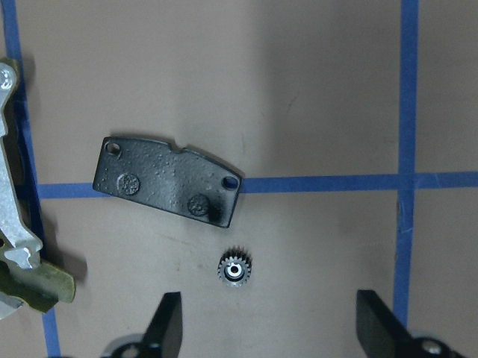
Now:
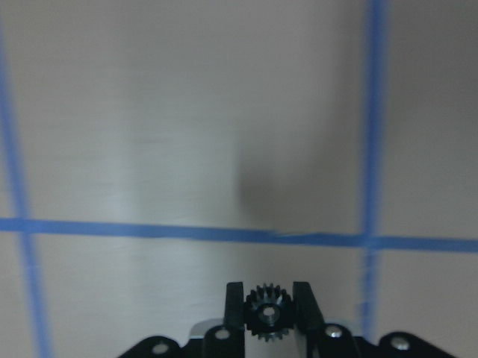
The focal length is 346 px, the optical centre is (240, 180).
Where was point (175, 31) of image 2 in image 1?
out of view
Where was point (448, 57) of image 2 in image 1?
out of view
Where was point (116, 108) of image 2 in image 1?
out of view
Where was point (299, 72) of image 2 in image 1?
out of view
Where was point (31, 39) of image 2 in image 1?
out of view
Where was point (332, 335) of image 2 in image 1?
on the gripper
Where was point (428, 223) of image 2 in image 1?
out of view
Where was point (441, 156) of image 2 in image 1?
out of view
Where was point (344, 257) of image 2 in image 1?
out of view
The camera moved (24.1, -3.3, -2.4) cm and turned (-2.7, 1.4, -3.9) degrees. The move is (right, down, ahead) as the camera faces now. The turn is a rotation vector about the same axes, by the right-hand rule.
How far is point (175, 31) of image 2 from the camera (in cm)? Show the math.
In image 1: out of view, so can't triangulate
Estimated depth ≈ 21.4 cm
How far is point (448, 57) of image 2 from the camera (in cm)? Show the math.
In image 1: out of view, so can't triangulate
Estimated depth ≈ 21.1 cm
